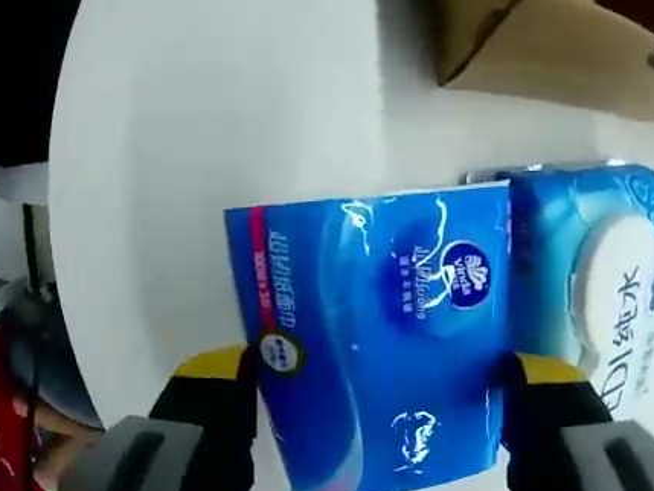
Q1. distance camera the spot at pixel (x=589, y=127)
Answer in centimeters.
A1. 11 centimeters

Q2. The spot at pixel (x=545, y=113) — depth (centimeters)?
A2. 12 centimeters

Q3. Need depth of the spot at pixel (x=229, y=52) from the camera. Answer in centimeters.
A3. 13 centimeters

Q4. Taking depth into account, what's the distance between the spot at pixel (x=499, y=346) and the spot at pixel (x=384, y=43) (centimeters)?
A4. 13 centimeters

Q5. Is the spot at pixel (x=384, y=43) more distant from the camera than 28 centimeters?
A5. no

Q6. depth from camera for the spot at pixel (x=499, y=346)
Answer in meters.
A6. 0.09 meters

